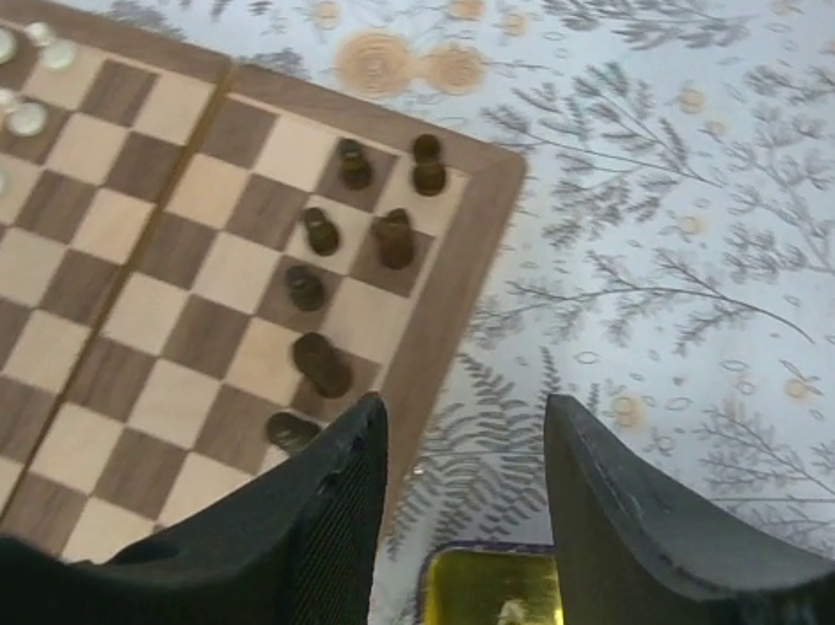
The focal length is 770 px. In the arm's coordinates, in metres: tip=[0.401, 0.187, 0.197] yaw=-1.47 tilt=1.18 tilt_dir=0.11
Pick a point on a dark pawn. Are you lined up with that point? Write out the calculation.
Dark pawn: at (320, 363)
Where the gripper would land, going straight down: (478, 493)
Error right in the image ≈ -0.056 m
Error up in the image ≈ 0.041 m
Image right, in the arm's axes = (cos(yaw), sin(yaw)) = (cos(-1.47), sin(-1.47)) = (0.101, -0.995)
Image up, in the arm's axes = (-sin(yaw), cos(yaw)) = (0.995, 0.101)
Move = error right × image right + error up × image up = -0.056 × (0.101, -0.995) + 0.041 × (0.995, 0.101) = (0.035, 0.060) m
New position = tip + move = (0.401, 0.187) + (0.035, 0.060) = (0.436, 0.247) m
Length of the move = √(0.035² + 0.060²) = 0.069 m
Lined up (within 0.02 m)? 0.069 ≥ 0.02, so no
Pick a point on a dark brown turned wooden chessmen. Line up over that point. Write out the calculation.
Dark brown turned wooden chessmen: at (429, 176)
Where the gripper would land, going straight down: (478, 493)
Error right in the image ≈ -0.021 m
Error up in the image ≈ 0.131 m
Image right, in the arm's axes = (cos(yaw), sin(yaw)) = (cos(-1.47), sin(-1.47)) = (0.101, -0.995)
Image up, in the arm's axes = (-sin(yaw), cos(yaw)) = (0.995, 0.101)
Move = error right × image right + error up × image up = -0.021 × (0.101, -0.995) + 0.131 × (0.995, 0.101) = (0.128, 0.034) m
New position = tip + move = (0.401, 0.187) + (0.128, 0.034) = (0.529, 0.221) m
Length of the move = √(0.128² + 0.034²) = 0.132 m
Already lined up (within 0.02 m)? 0.132 ≥ 0.02, so no
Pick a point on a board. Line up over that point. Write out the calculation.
Board: at (95, 382)
Where the gripper would land, going straight down: (478, 493)
Error right in the image ≈ -0.160 m
Error up in the image ≈ 0.043 m
Image right, in the arm's axes = (cos(yaw), sin(yaw)) = (cos(-1.47), sin(-1.47)) = (0.101, -0.995)
Image up, in the arm's axes = (-sin(yaw), cos(yaw)) = (0.995, 0.101)
Move = error right × image right + error up × image up = -0.160 × (0.101, -0.995) + 0.043 × (0.995, 0.101) = (0.027, 0.164) m
New position = tip + move = (0.401, 0.187) + (0.027, 0.164) = (0.428, 0.351) m
Length of the move = √(0.027² + 0.164²) = 0.166 m
Already lined up (within 0.02 m)? 0.166 ≥ 0.02, so no
